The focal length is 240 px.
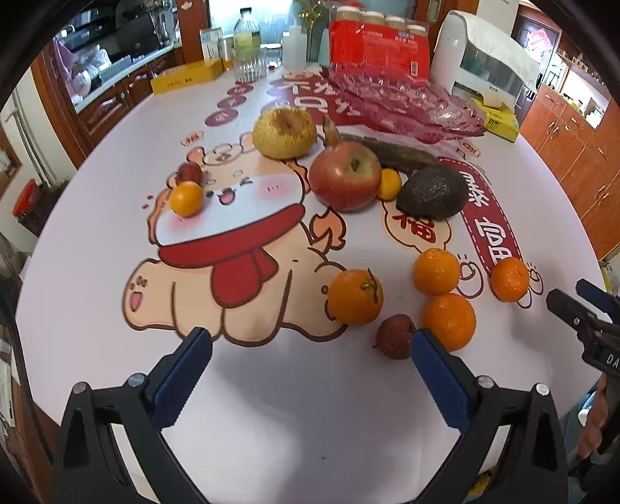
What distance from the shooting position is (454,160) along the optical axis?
11.56 inches

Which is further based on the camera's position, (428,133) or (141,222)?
(428,133)

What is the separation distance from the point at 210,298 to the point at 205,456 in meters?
0.126

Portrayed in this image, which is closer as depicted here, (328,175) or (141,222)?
(328,175)

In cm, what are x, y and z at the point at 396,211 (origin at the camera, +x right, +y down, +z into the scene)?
(9.0, -5.3, 23.0)

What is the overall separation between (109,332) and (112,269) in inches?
2.65

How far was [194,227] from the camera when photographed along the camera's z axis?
0.208m

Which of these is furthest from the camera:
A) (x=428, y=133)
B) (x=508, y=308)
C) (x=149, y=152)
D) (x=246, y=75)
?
(x=246, y=75)

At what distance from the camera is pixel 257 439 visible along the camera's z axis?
129 millimetres

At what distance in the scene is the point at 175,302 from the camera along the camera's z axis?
173mm

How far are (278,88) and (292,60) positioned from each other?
16.8 cm

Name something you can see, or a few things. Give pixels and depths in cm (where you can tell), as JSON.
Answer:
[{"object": "stem", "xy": [374, 285], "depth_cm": 15.0}, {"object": "dark red lychee", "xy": [394, 335], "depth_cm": 14.4}, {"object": "avocado", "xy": [432, 193], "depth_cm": 19.7}, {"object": "red apple", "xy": [345, 175], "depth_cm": 18.1}, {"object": "round table", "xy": [97, 240]}, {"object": "dark elongated fruit", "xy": [391, 153], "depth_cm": 23.6}]

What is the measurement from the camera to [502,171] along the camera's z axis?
1.000 ft

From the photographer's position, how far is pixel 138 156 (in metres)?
0.272

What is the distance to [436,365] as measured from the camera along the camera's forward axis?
3.23 inches

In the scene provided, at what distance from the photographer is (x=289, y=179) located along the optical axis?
0.243 m

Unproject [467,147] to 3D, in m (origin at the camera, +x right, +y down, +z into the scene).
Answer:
(0.286, -0.208, 0.323)

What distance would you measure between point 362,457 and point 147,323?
0.197 m
